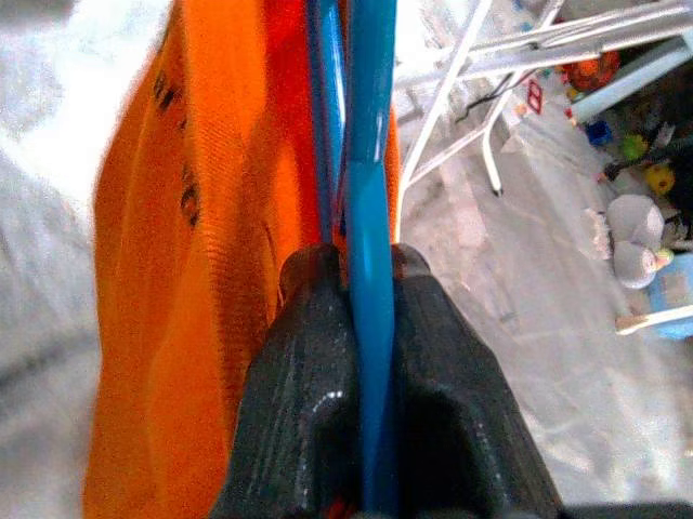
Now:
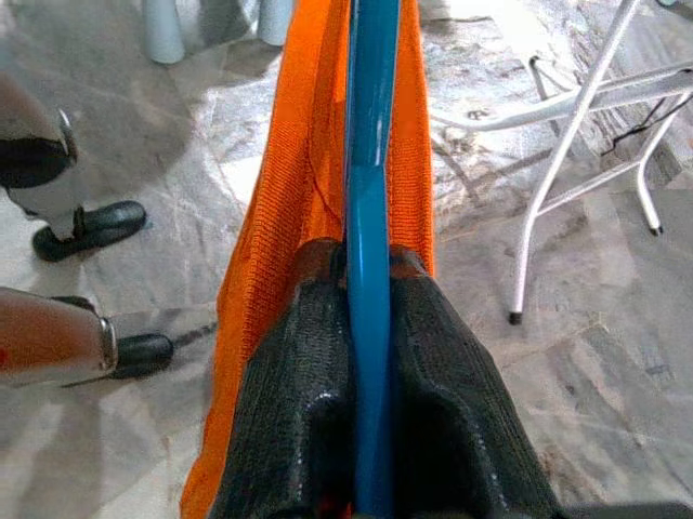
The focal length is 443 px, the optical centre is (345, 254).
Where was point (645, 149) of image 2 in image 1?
[489, 117]
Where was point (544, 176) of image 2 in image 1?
[412, 144]
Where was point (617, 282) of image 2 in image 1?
[472, 243]
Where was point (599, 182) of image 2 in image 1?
[457, 149]
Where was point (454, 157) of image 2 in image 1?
hidden
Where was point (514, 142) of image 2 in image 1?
hidden
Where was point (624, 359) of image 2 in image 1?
[483, 313]
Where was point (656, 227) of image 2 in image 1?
[498, 189]
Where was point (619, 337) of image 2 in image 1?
[478, 294]
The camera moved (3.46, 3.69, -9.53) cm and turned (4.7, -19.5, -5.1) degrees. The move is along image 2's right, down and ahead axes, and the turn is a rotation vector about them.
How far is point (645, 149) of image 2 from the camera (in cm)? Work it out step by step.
Same point in image 1: (489, 117)
Lens distortion: small
Corrected for the turn = (489, 117) rotated by (-4.7, 19.5, 5.1) degrees = (692, 156)
Parallax in x = 692 − 645 = 47 px
Pixels from centre = 692 − 345 = 347 px
Depth = (focal length × move right − pixels from centre × move ahead) / parallax = (443 × 3.46 − 347 × (-9.53)) / 47 = (1532.78 − (-3306.91)) / 47 = 4839.69 / 47 = 103.0 cm
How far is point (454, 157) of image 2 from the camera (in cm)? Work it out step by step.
Same point in image 1: hidden, so can't triangulate
Depth by eye ≈ 107.9 cm
